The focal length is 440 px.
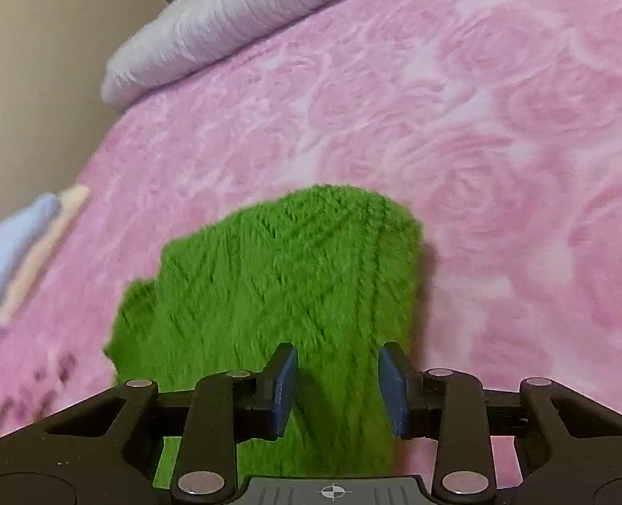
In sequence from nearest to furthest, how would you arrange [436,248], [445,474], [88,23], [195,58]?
[445,474], [436,248], [195,58], [88,23]

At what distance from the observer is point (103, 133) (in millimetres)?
1756

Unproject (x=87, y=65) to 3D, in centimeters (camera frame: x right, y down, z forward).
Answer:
(-100.2, -82.1, 167.8)

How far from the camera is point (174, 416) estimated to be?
8.5 centimetres

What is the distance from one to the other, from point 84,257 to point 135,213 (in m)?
0.12

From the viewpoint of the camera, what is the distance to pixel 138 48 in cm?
91.9

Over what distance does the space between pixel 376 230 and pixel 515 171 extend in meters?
0.13

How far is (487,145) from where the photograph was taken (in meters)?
0.28

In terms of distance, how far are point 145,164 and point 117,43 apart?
4.818 feet

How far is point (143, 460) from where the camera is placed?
0.234 feet

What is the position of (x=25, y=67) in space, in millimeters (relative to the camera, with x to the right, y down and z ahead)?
(-1203, -759, 1470)

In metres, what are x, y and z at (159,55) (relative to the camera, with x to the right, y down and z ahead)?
(-0.334, -0.427, 0.868)

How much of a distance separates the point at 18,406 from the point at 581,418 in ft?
2.00

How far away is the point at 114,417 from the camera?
75 millimetres

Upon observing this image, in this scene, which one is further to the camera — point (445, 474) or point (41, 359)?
point (41, 359)

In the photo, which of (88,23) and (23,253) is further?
(88,23)

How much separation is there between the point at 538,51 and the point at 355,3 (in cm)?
36.9

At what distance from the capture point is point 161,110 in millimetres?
887

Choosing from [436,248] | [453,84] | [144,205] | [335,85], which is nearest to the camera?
[436,248]

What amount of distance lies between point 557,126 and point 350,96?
232 mm

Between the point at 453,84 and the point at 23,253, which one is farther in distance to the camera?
the point at 23,253

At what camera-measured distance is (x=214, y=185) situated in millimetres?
502

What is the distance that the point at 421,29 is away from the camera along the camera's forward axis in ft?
1.41
